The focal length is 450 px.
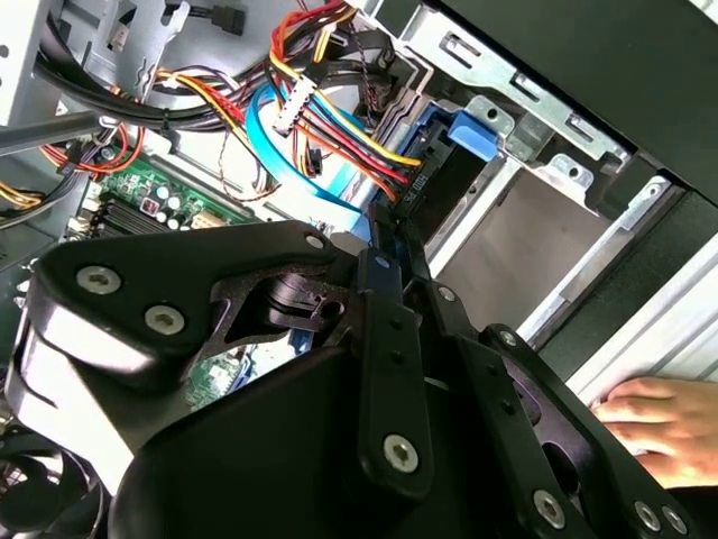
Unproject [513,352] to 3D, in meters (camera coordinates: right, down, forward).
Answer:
(0.040, 0.022, 0.115)

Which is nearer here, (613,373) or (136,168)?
(136,168)

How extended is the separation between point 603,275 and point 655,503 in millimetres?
89

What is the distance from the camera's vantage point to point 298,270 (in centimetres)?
10.7

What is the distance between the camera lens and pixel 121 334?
2.55 inches

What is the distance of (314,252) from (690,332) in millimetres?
386

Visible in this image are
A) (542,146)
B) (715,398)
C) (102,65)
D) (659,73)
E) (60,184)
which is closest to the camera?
(659,73)

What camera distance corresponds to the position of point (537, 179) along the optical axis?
263 millimetres

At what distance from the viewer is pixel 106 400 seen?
0.220 ft

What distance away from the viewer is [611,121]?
5.22 inches

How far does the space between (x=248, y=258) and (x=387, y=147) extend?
8.7 cm

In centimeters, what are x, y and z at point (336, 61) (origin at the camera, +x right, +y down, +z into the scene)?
(-1.1, -10.2, 21.9)

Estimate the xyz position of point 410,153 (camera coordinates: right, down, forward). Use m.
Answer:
(0.019, -0.041, 0.160)

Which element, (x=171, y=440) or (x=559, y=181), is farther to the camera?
(x=559, y=181)

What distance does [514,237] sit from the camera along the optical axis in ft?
0.853

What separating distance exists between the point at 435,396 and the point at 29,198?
29.3 centimetres

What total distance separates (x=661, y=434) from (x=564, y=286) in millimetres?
290

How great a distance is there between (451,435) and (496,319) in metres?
0.159

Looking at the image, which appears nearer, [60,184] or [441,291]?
[441,291]

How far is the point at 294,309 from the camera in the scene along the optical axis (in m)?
0.113

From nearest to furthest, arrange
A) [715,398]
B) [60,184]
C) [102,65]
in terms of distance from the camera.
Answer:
[102,65] → [60,184] → [715,398]

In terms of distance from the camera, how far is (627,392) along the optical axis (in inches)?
14.94

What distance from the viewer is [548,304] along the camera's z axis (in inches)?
6.48
